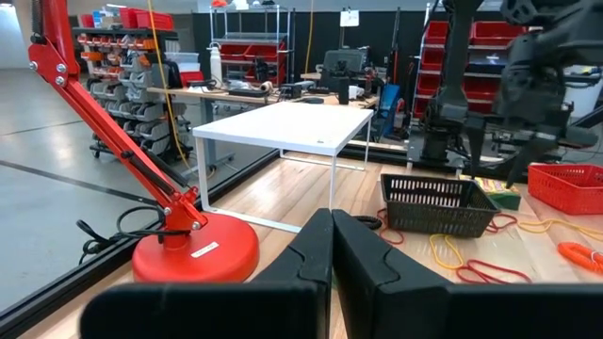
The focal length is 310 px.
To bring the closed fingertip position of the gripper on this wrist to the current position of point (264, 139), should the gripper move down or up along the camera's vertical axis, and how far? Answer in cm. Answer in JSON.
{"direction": "up", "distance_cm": 6.2}

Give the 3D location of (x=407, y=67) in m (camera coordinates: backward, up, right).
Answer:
(-3.771, 1.301, 1.283)

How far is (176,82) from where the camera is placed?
246.2 cm

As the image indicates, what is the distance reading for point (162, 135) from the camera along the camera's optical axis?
274.8 centimetres

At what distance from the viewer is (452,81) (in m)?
0.637

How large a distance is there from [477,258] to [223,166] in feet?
8.885

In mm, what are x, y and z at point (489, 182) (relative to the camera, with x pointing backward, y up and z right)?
(-638, -21, 390)

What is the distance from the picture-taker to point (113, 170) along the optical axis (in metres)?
2.736

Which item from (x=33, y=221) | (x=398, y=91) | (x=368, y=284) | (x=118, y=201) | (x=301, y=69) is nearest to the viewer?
(x=368, y=284)

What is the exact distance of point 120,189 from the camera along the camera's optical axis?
237.3 centimetres

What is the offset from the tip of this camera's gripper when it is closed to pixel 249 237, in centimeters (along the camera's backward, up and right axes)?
(-27.1, -6.3, -7.9)

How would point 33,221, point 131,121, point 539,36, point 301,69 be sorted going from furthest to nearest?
1. point 301,69
2. point 131,121
3. point 33,221
4. point 539,36

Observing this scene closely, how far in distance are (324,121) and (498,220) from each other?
0.331 meters

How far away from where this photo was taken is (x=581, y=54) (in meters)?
0.332

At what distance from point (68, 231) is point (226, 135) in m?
1.969

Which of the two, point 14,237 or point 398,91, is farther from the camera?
point 398,91

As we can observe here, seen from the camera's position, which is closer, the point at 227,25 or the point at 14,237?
the point at 14,237

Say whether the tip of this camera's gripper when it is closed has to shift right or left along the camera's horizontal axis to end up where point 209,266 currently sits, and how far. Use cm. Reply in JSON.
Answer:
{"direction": "left", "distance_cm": 11.2}

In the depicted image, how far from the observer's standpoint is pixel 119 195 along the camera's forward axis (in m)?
2.283

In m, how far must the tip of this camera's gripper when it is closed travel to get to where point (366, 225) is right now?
0.365

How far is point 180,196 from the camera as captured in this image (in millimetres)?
332

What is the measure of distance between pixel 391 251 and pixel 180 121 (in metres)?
3.176

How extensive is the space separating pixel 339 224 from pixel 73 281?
0.344 m

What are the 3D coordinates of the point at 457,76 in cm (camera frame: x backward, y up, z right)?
(-63.3, 19.9, 32.0)

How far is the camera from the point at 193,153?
3067 millimetres

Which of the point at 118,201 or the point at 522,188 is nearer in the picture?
the point at 522,188

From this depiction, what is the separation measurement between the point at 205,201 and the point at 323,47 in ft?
13.607
